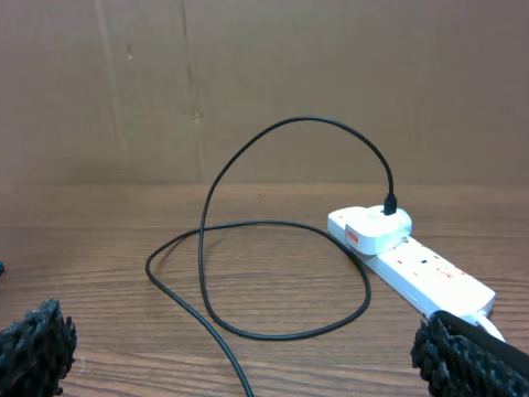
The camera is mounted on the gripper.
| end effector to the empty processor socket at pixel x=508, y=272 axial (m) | Empty processor socket not visible |
